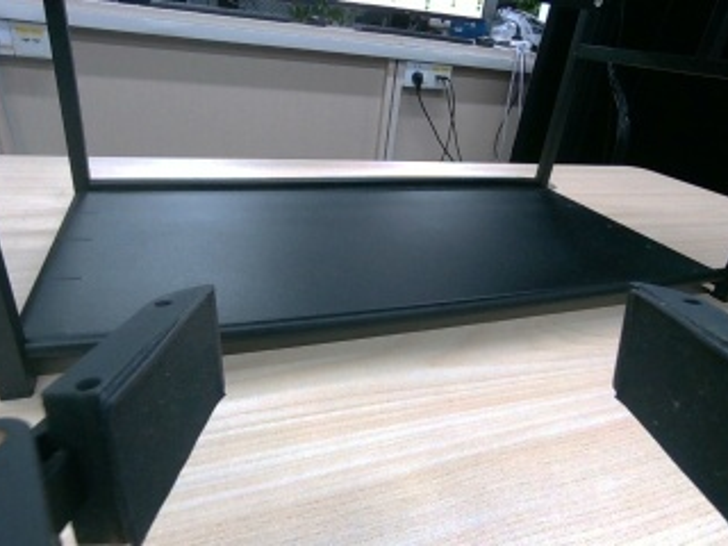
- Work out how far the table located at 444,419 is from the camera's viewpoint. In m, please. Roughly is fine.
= 0.21
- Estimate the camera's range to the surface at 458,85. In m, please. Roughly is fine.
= 1.57
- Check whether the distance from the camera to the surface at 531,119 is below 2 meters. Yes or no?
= Yes.
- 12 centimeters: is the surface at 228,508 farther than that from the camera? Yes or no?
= Yes.
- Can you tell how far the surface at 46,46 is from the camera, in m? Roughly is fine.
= 1.23
